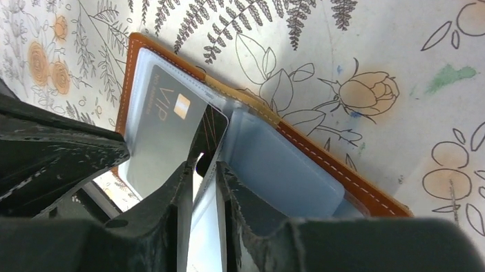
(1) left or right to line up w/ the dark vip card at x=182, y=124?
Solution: left
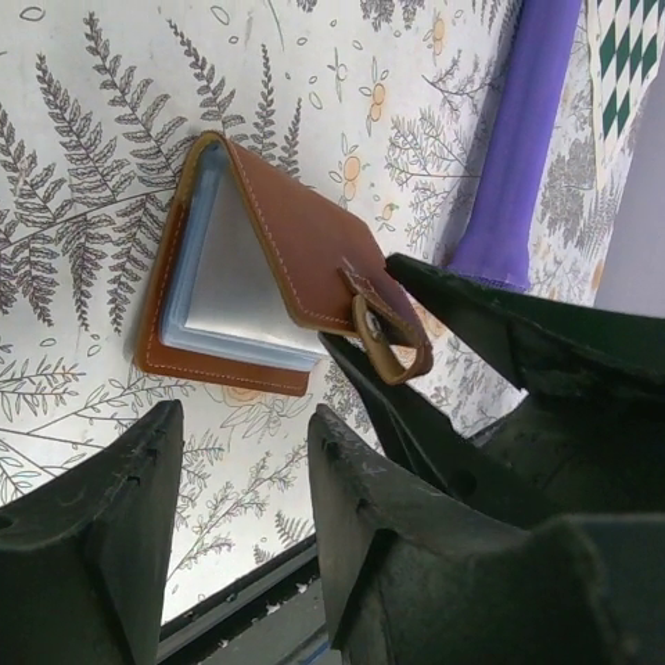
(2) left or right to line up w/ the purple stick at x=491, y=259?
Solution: right
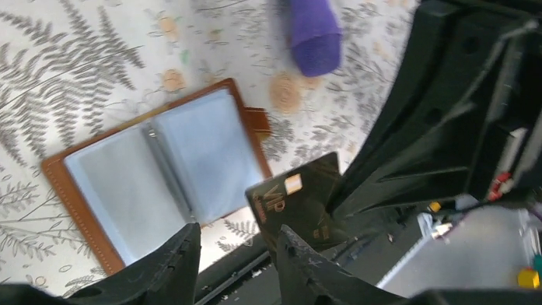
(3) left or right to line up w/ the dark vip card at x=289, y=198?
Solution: right
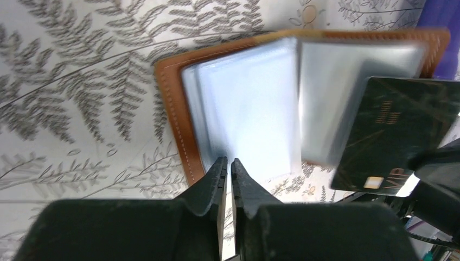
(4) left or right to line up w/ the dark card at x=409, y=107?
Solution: right
